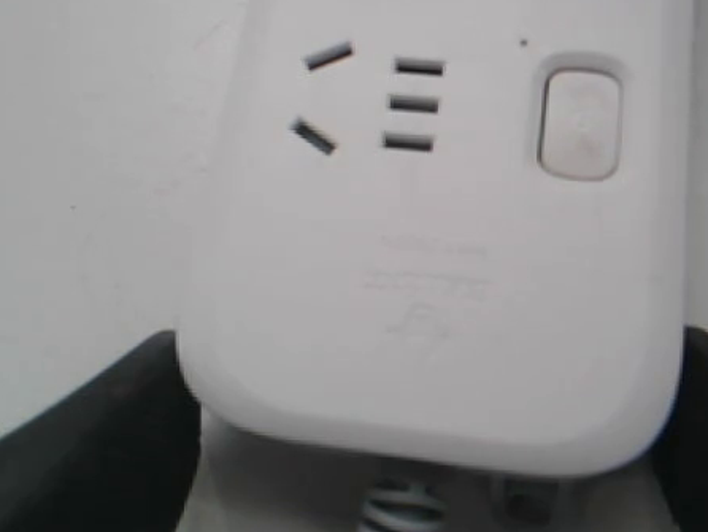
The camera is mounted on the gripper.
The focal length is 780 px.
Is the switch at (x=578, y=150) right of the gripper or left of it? Right, I think.
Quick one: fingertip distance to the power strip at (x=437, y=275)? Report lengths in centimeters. It's 3.1 cm.
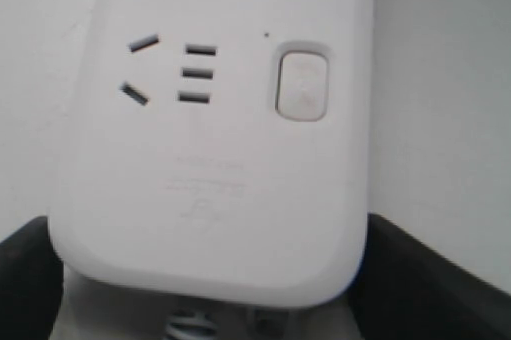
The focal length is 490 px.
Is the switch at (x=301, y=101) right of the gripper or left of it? Right, I think.
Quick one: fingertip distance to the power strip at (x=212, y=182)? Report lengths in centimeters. It's 3.1 cm.
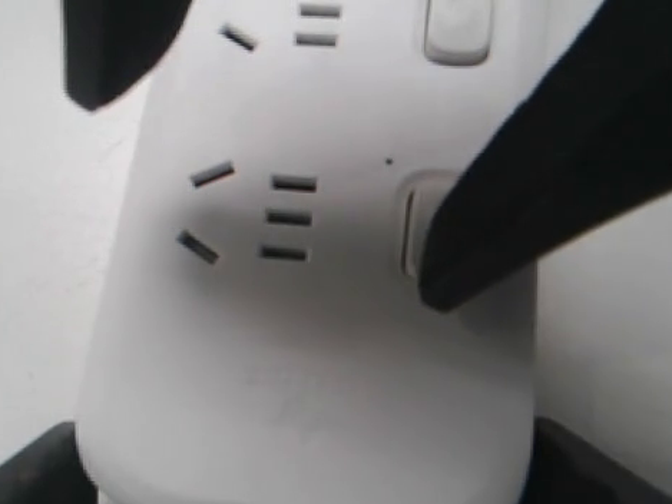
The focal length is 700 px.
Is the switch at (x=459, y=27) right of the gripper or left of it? Right, I think.
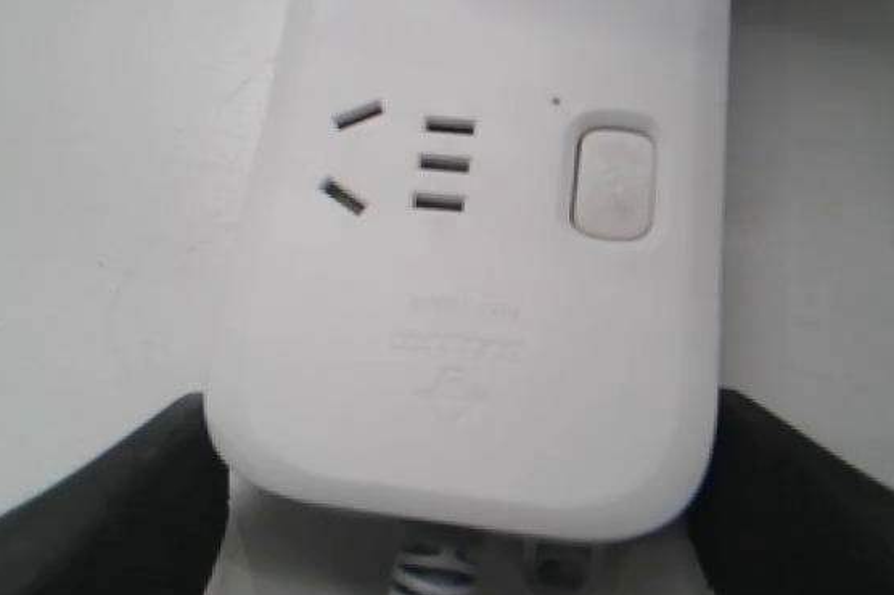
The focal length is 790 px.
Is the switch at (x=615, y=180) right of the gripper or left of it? Right, I think.
